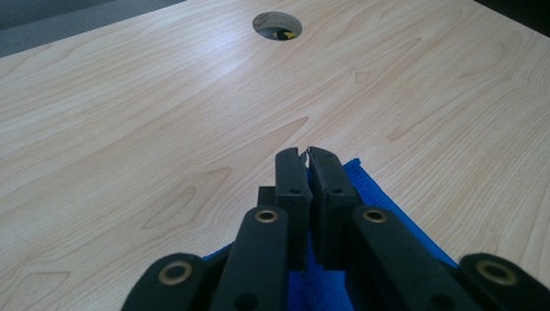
**Question:** Is the spot at (461, 16) farther from the camera than the spot at (47, 227), or is it the other way around? Answer in a sentence.
**Answer:** The farther one is the spot at (461, 16).

**Question:** Can you tell me which is farther away, the spot at (119, 231) or the spot at (332, 110)? Answer in a sentence.
**Answer:** I'd go with the spot at (332, 110).

**Question:** Quick one: depth of the spot at (208, 84) (inches)? Answer in a sentence.
**Answer:** The spot at (208, 84) sits about 8.7 in away.

